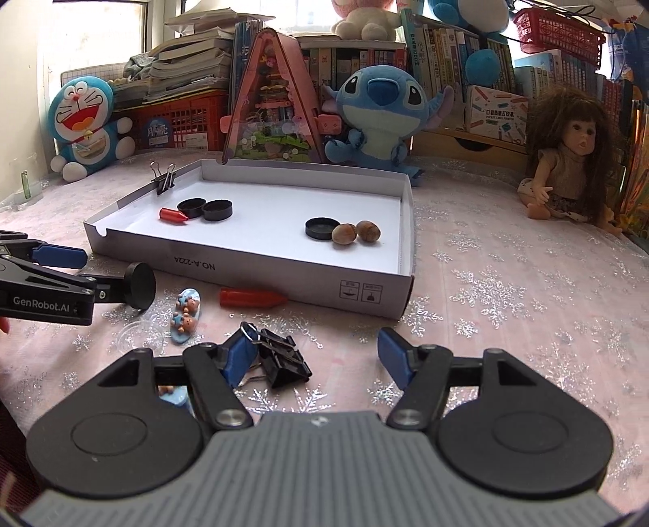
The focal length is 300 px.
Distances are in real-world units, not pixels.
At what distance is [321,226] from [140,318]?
0.608 ft

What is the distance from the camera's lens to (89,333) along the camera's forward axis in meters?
0.162

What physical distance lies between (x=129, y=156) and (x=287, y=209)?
52.1cm

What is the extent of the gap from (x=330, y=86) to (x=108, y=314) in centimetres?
55.4

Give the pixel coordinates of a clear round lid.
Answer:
(136, 335)

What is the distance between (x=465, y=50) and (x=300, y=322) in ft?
1.998

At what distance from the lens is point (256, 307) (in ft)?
0.655

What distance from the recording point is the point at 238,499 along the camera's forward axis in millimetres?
35

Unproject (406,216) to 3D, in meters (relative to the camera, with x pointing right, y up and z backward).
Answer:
(0.085, 0.042, -0.292)

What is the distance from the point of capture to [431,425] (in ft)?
0.179

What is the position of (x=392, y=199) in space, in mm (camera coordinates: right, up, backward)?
(90, 74, -369)

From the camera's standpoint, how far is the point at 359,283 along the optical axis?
0.185 m

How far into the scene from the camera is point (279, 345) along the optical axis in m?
0.153

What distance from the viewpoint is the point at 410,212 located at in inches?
10.58

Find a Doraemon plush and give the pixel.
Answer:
[83,122]

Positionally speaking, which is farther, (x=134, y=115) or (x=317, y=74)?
(x=134, y=115)

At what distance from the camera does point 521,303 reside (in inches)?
8.16

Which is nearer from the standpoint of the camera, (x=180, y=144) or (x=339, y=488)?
(x=339, y=488)

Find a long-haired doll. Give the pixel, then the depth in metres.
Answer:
(568, 161), 0.354 metres

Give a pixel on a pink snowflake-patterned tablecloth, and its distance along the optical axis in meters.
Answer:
[506,284], 0.228 meters

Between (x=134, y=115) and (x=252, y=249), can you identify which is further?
(x=134, y=115)

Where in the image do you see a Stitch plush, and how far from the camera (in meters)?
[376,117], 0.414 meters
